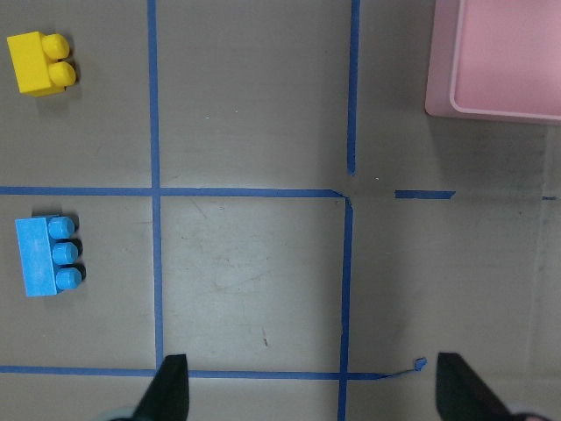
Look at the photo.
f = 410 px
Query: Align with the blue block near (46, 256): left or right?
Result: I'd say left.
Query: Looking down the gripper's axis, how far ahead of the tips is the blue block near (46, 256)? Report lengths in inches.
Result: That'd be 12.6 inches.
